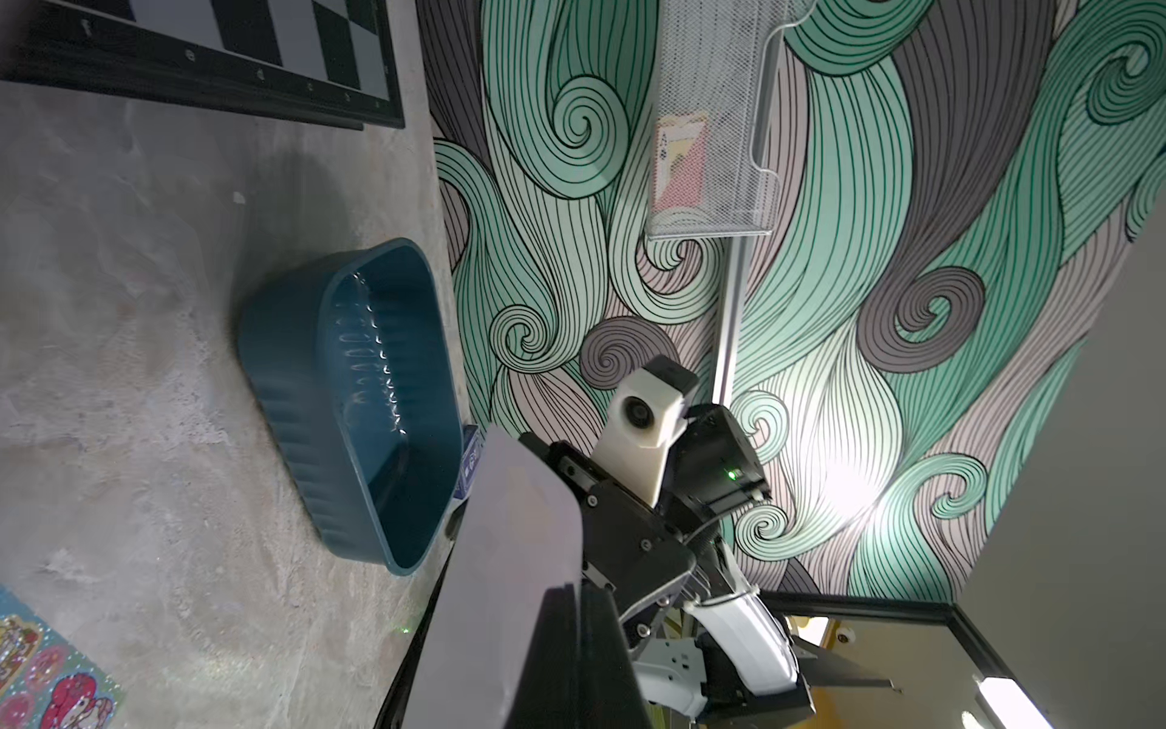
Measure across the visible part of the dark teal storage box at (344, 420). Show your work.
True size ≈ 16.2 cm
Opposite edges: (275, 438), (454, 393)
Apparent size = √((454 − 275)² + (438 − 393)²) = 185 px
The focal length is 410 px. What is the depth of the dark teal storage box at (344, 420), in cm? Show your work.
Depth = focal length × true size ÷ apparent size = 410 × 16.2 ÷ 185 = 35.9 cm
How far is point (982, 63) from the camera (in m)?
0.497
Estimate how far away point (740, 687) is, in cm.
46.4
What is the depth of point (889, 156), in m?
0.542
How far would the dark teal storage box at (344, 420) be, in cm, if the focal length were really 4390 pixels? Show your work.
Depth = focal length × true size ÷ apparent size = 4390 × 16.2 ÷ 185 = 384.4 cm
